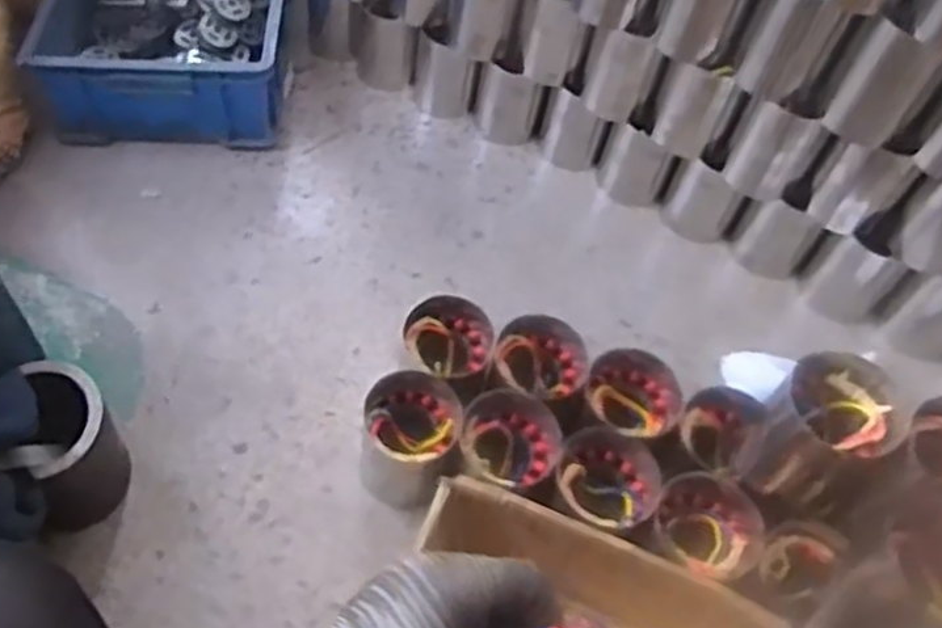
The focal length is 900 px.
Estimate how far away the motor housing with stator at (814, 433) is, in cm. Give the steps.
Edge pixels: (825, 351), (825, 510)
True span ≈ 13.7 cm
Apparent span = 510 - 351 = 159 px
Depth = focal length * true span / apparent span = 900 * 13.7 / 159 = 77.5 cm
